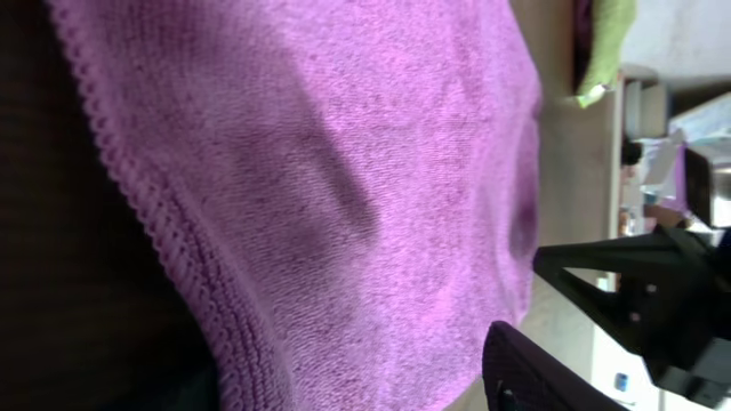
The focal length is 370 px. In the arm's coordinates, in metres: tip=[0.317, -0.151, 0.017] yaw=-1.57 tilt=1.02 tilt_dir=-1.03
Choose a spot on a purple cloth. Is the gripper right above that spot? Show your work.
Purple cloth: pixel (313, 125)
Going straight down, the gripper lands at: (301, 319)
Offset right in the picture: about 0.003 m
Offset up in the picture: about 0.058 m
Picture right, in the arm's axes = (cos(yaw), sin(yaw)) = (cos(-1.57), sin(-1.57)) = (0.001, -1.000)
Picture up, in the arm's axes = (-sin(yaw), cos(yaw)) = (1.000, 0.001)
Move = offset right * picture right + offset up * picture up = 0.003 * (0.001, -1.000) + 0.058 * (1.000, 0.001) = (0.058, -0.003) m
Goal = tip + move = (0.317, -0.151) + (0.058, -0.003) = (0.375, -0.154) m
Length of the move = sqrt(0.058^2 + (-0.003)^2) = 0.058 m
Lined up (within 0.02 m)? 0.058 >= 0.02, so no
